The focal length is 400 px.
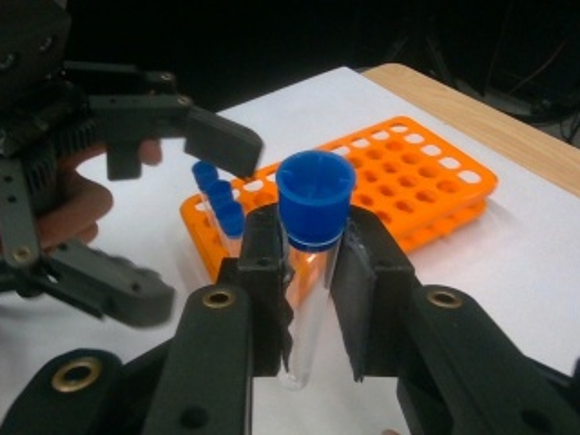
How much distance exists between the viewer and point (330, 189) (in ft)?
0.242

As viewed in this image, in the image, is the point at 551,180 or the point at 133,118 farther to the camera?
the point at 551,180

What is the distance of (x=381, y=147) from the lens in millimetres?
367

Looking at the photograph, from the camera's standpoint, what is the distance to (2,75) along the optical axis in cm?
15.3

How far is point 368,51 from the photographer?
150.2 centimetres

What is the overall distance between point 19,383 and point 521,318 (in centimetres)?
37.2

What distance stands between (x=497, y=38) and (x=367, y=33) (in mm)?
435

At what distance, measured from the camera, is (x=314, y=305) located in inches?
3.59

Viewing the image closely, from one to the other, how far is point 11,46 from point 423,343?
0.590 ft

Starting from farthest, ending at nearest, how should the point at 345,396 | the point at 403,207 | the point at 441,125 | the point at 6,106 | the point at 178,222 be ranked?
the point at 441,125, the point at 178,222, the point at 403,207, the point at 345,396, the point at 6,106

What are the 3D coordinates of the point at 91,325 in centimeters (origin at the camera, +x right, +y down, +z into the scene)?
(-16.1, 8.8, 31.1)

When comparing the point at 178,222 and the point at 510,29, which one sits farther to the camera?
the point at 510,29

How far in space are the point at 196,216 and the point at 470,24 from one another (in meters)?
1.449

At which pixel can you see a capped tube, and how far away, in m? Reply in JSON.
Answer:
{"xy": [309, 272], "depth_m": 0.083}

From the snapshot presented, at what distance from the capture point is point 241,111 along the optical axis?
0.529 metres

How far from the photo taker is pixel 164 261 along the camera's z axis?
353 mm

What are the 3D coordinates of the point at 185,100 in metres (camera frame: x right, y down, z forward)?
(-0.053, -0.059, 0.197)

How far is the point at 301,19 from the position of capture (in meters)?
1.157
